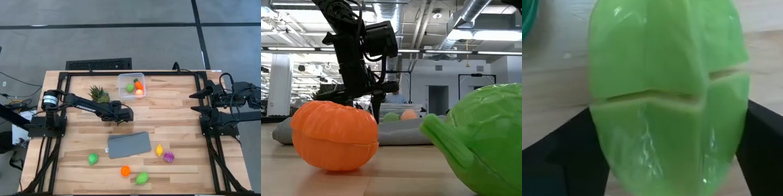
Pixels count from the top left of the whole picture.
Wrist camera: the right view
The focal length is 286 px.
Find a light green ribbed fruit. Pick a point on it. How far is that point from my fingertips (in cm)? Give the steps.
Where the fingertips would meet: at (670, 109), depth ≈ 11.0 cm
Light green ribbed fruit: at (666, 88), depth ≈ 7.5 cm
Ahead = object depth − fingertip depth = 7.5 − 11.0 = -3.5 cm
Right of the fingertips ≈ -0.4 cm
Down from the fingertips ≈ -1.1 cm
Distance = √(ahead² + right² + down²) = √((-3.5)² + (-0.4)² + (-1.1)²) = 3.7 cm
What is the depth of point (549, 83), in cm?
10.4
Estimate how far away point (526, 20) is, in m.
0.082
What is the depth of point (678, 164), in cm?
8.1
